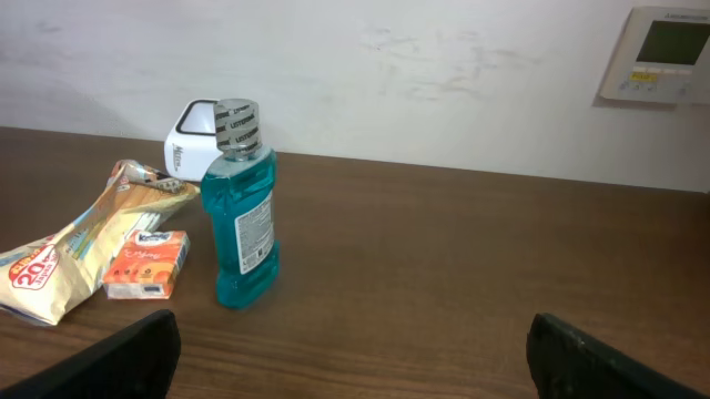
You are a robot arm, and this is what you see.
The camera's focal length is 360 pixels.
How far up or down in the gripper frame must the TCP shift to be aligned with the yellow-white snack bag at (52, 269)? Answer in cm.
10.1 cm down.
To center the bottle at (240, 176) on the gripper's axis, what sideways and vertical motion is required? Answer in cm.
8.3 cm left, 2.4 cm down.
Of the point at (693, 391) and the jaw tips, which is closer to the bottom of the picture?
The point at (693, 391).
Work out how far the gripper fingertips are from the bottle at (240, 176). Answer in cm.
About 19.3 cm.
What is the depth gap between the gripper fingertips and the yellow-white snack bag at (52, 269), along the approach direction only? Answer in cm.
About 16.3 cm.
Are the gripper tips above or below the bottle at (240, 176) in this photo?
Below.
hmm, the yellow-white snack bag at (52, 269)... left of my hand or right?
Left.
